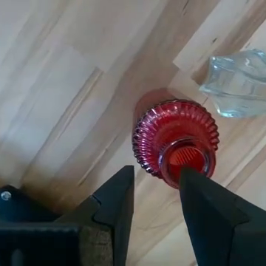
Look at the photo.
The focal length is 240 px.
Question: By how much, and which way, is the ribbed red vase at [176, 140] off to the side of the gripper? Tell me briefly.
Answer: About 1.0 centimetres right, I think.

Question: Along the line the hand is pointing, how far ahead of the fingertips does the ribbed red vase at [176, 140] lie? Tell me briefly.
Answer: The ribbed red vase at [176, 140] is 2.1 centimetres ahead.

Question: In the camera on the hand, the ribbed red vase at [176, 140] is how much up or down from the gripper center line? Tell me briefly.
Answer: That's 1.0 centimetres up, gripper frame.

